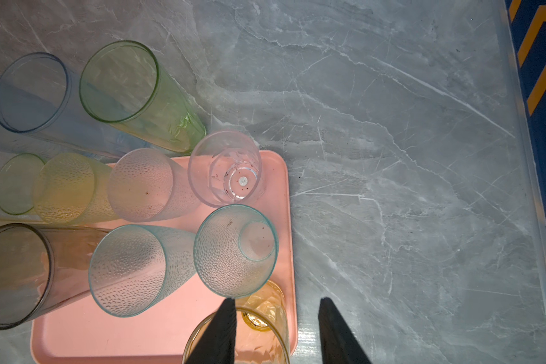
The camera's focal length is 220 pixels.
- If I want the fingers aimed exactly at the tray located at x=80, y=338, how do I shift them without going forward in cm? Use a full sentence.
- The planar move that aligns the end effector with the tray located at x=80, y=338 is 29 centimetres left and 23 centimetres down.
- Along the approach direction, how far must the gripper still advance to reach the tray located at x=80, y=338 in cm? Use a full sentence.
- The along-axis distance from the fingertips to the tray located at x=80, y=338 works out to 12 centimetres.
